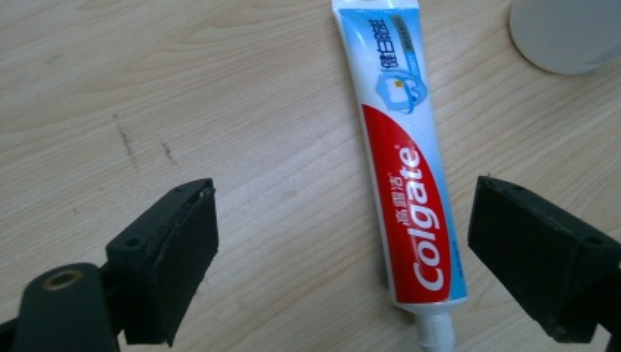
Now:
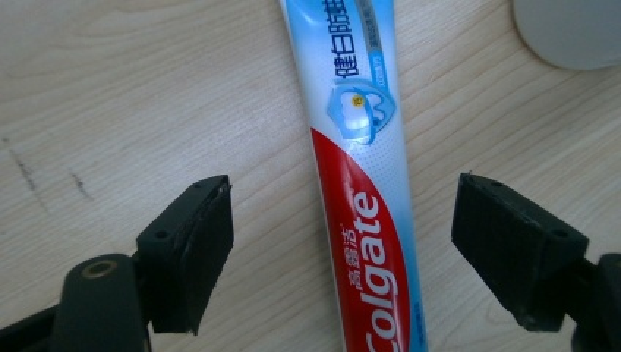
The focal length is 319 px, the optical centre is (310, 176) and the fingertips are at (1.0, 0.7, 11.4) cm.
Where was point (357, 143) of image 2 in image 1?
[400, 112]
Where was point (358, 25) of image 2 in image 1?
[395, 35]
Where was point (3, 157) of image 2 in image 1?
[111, 129]
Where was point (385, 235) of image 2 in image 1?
[426, 180]
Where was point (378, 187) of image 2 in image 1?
[418, 144]
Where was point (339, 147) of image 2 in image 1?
[385, 115]
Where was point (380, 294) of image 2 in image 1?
[424, 227]
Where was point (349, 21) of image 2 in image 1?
[389, 32]
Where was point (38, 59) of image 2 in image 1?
[149, 58]
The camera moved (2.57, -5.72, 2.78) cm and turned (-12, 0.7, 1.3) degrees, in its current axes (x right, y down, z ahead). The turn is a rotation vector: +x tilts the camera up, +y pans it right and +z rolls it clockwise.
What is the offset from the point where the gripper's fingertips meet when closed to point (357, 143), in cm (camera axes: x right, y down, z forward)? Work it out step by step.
Match in image 1: (400, 112)
Lens distortion: small
Corrected for the turn = (400, 112) rotated by (12, -0.7, -1.3) degrees = (399, 37)
Shift in y = 37 − 143 = -106 px
Pixels from centre = 37 − 176 = -139 px
Depth = (focal length × move down − pixels from centre × move ahead) ÷ shift = (319 × (-5.72) − (-139) × 2.78) ÷ (-106) = (-1824.68 − (-386.42)) ÷ (-106) = -1438.26 ÷ (-106) = 13.6 cm
Right of the camera = (x − centre x) × depth ÷ focal length = (357 − 310) × 13.6 ÷ 319 = 2.0 cm
Down from the camera = (y − centre y) × depth ÷ focal length = (143 − 176) × 13.6 ÷ 319 = -1.4 cm
Offset = (right, down, depth) − fingertips = (2.0, -1.4, 13.6) − (1.0, 0.7, 11.4) = (1.0, -2.1, 2.2) cm
Between the fingers? no
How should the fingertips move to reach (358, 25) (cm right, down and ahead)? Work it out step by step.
Match in image 1: (395, 35)
Lens distortion: small
Corrected for the turn = (395, 35) rotated by (12, -0.7, -1.3) degrees = (397, -56)
Shift in y = -56 − 25 = -81 px
Pixels from centre = -56 − 176 = -232 px
Depth = (focal length × move down − pixels from centre × move ahead) ÷ shift = (319 × (-5.72) − (-232) × 2.78) ÷ (-81) = (-1824.68 − (-644.96)) ÷ (-81) = -1179.72 ÷ (-81) = 14.6 cm
Right of the camera = (x − centre x) × depth ÷ focal length = (358 − 310) × 14.6 ÷ 319 = 2.2 cm
Down from the camera = (y − centre y) × depth ÷ focal length = (25 − 176) × 14.6 ÷ 319 = -6.9 cm
Offset = (right, down, depth) − fingertips = (2.2, -6.9, 14.6) − (1.0, 0.7, 11.4) = (1.2, -7.6, 3.2) cm
Between the fingers? no
